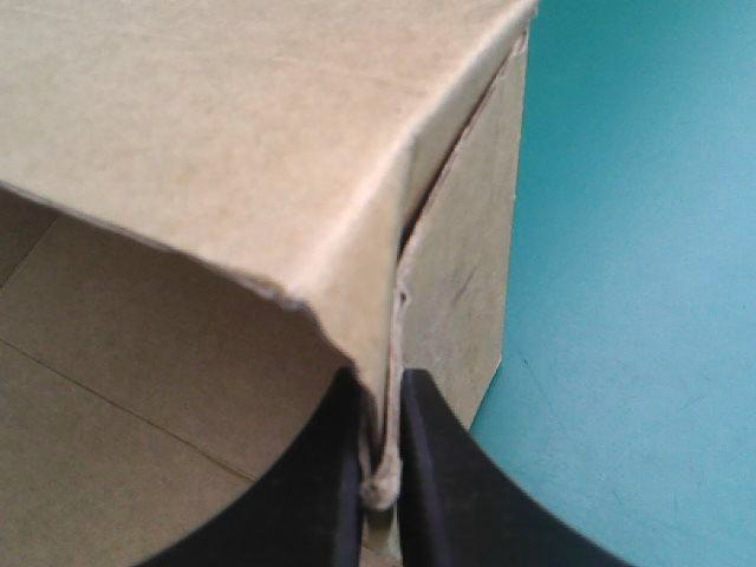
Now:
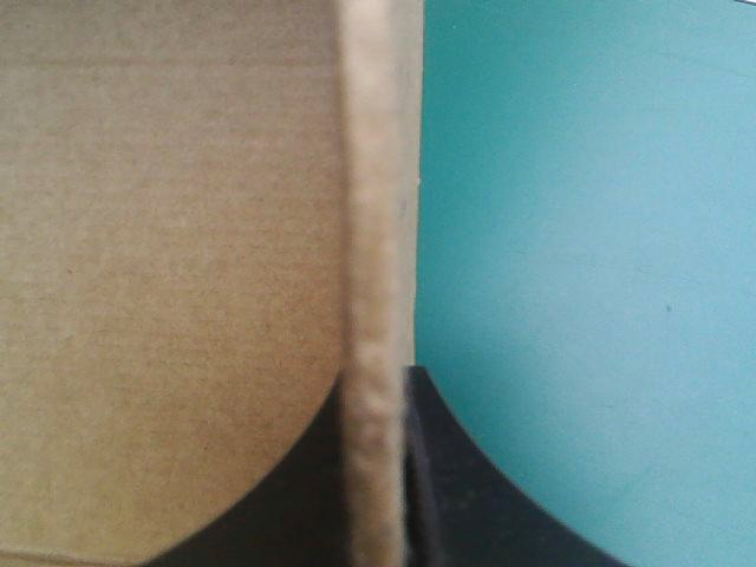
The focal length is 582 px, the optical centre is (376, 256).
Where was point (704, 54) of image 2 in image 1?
out of view
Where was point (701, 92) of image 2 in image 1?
out of view
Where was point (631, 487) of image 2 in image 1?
out of view
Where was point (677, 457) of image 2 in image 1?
out of view
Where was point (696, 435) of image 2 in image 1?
out of view
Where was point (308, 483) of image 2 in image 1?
on the gripper
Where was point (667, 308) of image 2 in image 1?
out of view
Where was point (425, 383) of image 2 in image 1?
on the gripper
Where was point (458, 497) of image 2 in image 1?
on the gripper
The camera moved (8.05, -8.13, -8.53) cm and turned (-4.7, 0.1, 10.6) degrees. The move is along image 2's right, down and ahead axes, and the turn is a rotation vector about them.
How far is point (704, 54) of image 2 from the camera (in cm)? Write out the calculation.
Same point in image 1: out of view, so can't triangulate
Depth by eye ≈ 38.4 cm
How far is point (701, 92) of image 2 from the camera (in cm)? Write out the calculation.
Same point in image 1: out of view, so can't triangulate
Depth by eye ≈ 37.7 cm
